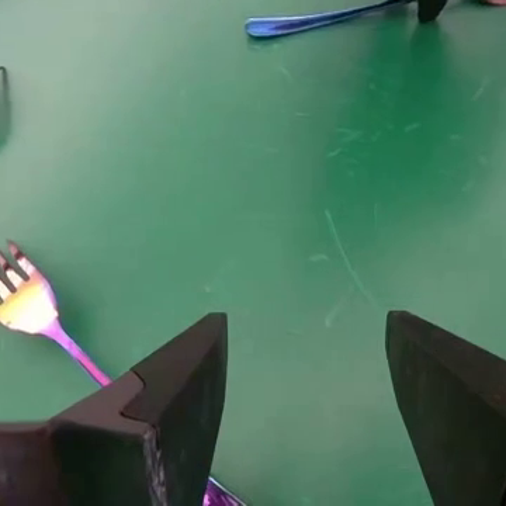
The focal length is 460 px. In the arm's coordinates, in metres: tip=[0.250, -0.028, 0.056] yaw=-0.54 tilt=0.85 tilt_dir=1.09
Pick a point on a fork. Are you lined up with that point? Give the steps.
Fork: pixel (26, 302)
Where the gripper would land if lowered vertically: (310, 399)
Error right in the picture: about -0.116 m
Error up in the picture: about 0.039 m
Picture right, in the arm's axes = (cos(yaw), sin(yaw)) = (cos(-0.54), sin(-0.54)) = (0.858, -0.514)
Picture up, in the arm's axes = (-sin(yaw), cos(yaw)) = (0.514, 0.858)
Move = error right * picture right + error up * picture up = -0.116 * (0.858, -0.514) + 0.039 * (0.514, 0.858) = (-0.079, 0.093) m
New position = tip + move = (0.250, -0.028) + (-0.079, 0.093) = (0.171, 0.065) m
Distance to move = sqrt((-0.079)^2 + 0.093^2) = 0.122 m
Lined up (within 0.02 m)? 0.122 >= 0.02, so no
